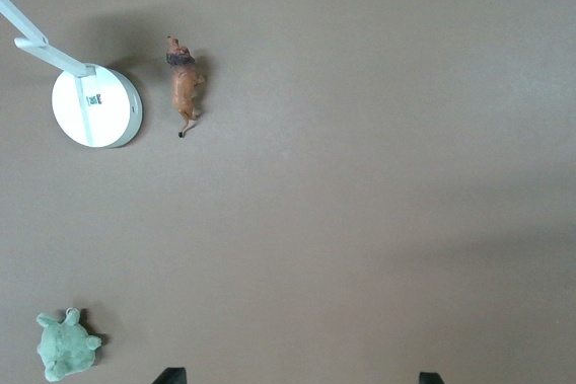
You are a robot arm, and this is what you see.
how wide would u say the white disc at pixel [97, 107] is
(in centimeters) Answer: 12.2 centimeters
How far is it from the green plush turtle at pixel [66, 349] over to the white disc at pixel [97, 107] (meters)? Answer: 0.397 meters
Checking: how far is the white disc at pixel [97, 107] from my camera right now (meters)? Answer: 0.575 meters
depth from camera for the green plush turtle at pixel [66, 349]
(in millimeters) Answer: 653 millimeters
